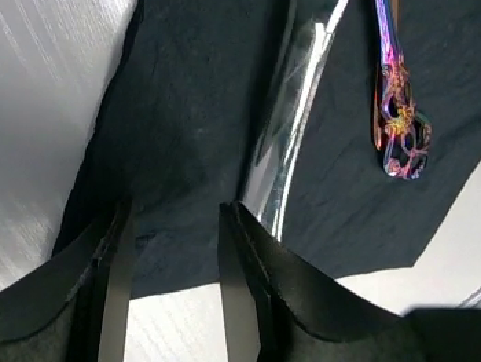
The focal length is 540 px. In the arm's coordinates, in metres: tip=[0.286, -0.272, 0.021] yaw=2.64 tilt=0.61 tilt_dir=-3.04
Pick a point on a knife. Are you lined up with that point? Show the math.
Knife: at (314, 21)
Going straight down, the gripper lands at: (163, 202)
Error right in the image ≈ 0.038 m
Error up in the image ≈ 0.049 m
Image right, in the arm's axes = (cos(yaw), sin(yaw)) = (cos(2.64), sin(2.64)) = (-0.877, 0.481)
Image up, in the arm's axes = (-sin(yaw), cos(yaw)) = (-0.481, -0.877)
Move = error right × image right + error up × image up = 0.038 × (-0.877, 0.481) + 0.049 × (-0.481, -0.877) = (-0.057, -0.025) m
Goal = tip + move = (0.286, -0.272) + (-0.057, -0.025) = (0.229, -0.297) m
Distance to move = √((-0.057)² + (-0.025)²) = 0.062 m
Lined up (within 0.02 m)? 0.062 ≥ 0.02, so no
